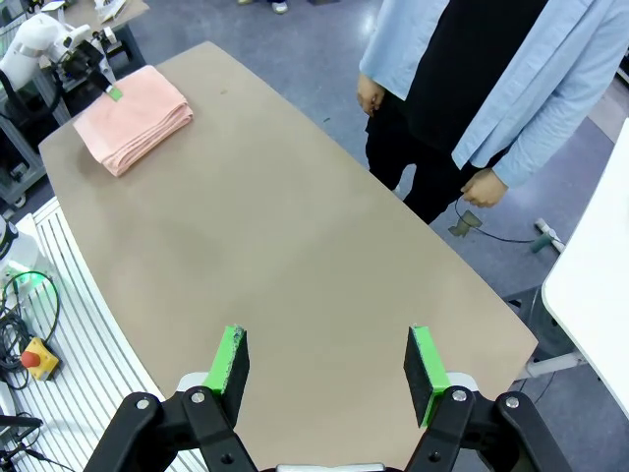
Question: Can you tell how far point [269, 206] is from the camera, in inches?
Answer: About 27.6 in

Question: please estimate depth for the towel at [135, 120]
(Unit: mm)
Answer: About 704 mm

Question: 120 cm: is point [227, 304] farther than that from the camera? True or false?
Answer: False

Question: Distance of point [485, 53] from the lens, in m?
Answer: About 0.525 m

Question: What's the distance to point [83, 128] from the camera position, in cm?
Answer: About 68.2 cm

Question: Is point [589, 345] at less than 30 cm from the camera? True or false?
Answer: False

